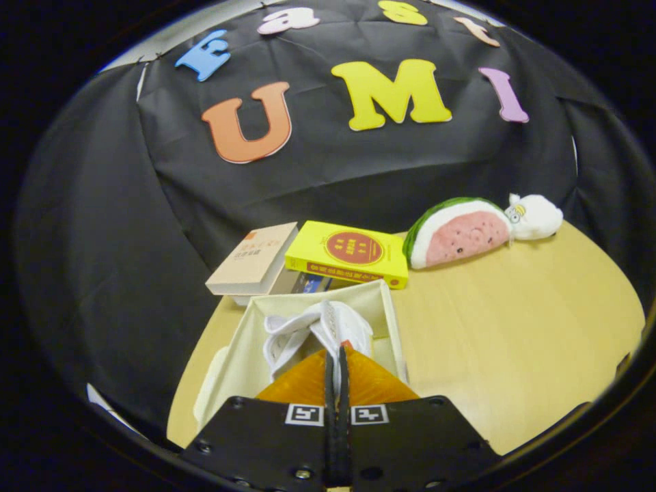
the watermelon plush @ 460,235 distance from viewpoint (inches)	17
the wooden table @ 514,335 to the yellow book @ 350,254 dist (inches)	15
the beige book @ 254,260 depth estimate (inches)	19
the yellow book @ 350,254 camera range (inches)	19
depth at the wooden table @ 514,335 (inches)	9
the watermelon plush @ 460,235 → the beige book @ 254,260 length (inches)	18
